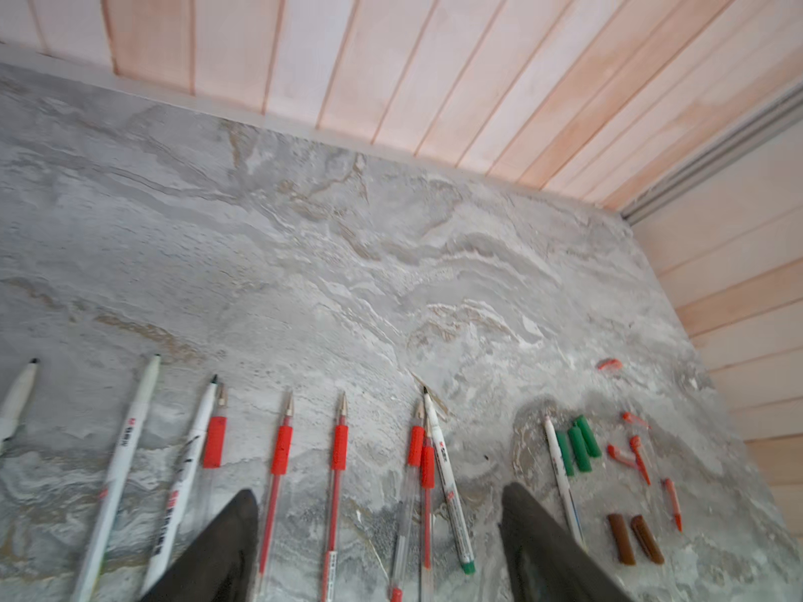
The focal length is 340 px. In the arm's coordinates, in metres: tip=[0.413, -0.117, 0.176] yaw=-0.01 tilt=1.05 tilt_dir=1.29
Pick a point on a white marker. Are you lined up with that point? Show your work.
White marker: pixel (129, 435)
Spot straight below the gripper: (275, 509)
Error right in the picture ~ -0.090 m
Error up in the picture ~ 0.035 m
Picture right, in the arm's axes = (cos(yaw), sin(yaw)) = (cos(-0.01), sin(-0.01)) = (1.000, -0.010)
Picture up, in the arm's axes = (-sin(yaw), cos(yaw)) = (0.010, 1.000)
Move = error right * picture right + error up * picture up = -0.090 * (1.000, -0.010) + 0.035 * (0.010, 1.000) = (-0.090, 0.036) m
New position = tip + move = (0.413, -0.117) + (-0.090, 0.036) = (0.323, -0.081) m
Length of the move = sqrt((-0.090)**2 + 0.036**2) = 0.097 m
Lined up (within 0.02 m)? 0.097 >= 0.02, so no
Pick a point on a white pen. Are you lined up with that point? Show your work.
White pen: pixel (457, 521)
Spot straight below the gripper: (275, 509)
Error right in the picture ~ 0.140 m
Error up in the picture ~ -0.008 m
Picture right, in the arm's axes = (cos(yaw), sin(yaw)) = (cos(-0.01), sin(-0.01)) = (1.000, -0.010)
Picture up, in the arm's axes = (-sin(yaw), cos(yaw)) = (0.010, 1.000)
Move = error right * picture right + error up * picture up = 0.140 * (1.000, -0.010) + (-0.008) * (0.010, 1.000) = (0.140, -0.009) m
New position = tip + move = (0.413, -0.117) + (0.140, -0.009) = (0.553, -0.126) m
Length of the move = sqrt(0.140**2 + (-0.009)**2) = 0.140 m
Lined up (within 0.02 m)? 0.140 >= 0.02, so no
